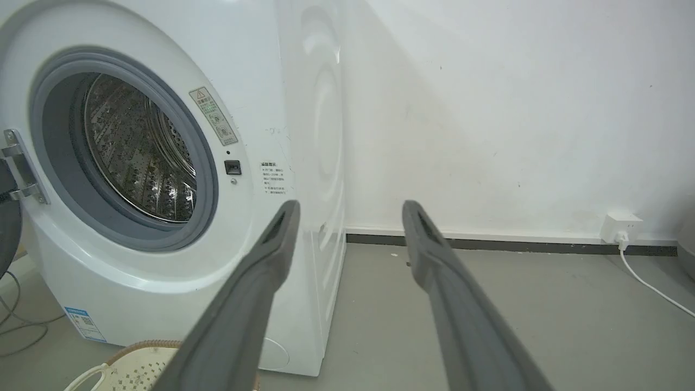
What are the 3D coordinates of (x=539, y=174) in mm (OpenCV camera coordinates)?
(605, -61, 818)

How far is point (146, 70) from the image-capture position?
0.349 meters

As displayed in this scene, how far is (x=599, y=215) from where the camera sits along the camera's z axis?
84.4 centimetres

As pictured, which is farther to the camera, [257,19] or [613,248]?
[613,248]

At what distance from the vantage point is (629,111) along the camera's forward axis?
711 mm

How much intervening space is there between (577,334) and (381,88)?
2.698ft

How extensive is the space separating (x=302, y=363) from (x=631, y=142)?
1.069 meters

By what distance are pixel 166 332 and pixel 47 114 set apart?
462mm

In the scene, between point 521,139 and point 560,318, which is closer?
point 560,318

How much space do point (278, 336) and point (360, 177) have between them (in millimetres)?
544

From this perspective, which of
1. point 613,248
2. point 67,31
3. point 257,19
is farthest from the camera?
point 613,248

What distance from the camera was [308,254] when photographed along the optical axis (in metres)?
0.446

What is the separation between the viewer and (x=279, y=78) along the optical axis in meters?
0.311

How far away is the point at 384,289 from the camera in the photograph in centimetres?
80.5

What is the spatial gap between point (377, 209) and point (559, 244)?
2.066 feet

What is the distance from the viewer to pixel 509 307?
72.0 cm

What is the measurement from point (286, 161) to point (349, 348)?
0.508 m

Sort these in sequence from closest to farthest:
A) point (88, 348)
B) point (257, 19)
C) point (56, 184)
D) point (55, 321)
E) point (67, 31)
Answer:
point (257, 19), point (67, 31), point (56, 184), point (88, 348), point (55, 321)

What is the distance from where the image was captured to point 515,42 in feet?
2.258

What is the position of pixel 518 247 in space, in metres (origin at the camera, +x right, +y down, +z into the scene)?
(0.599, 0.186, 0.913)

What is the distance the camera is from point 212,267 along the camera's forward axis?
479 mm

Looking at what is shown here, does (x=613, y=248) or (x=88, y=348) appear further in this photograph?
(x=613, y=248)

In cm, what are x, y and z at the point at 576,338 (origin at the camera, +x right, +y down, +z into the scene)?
(56.6, 35.4, 62.6)
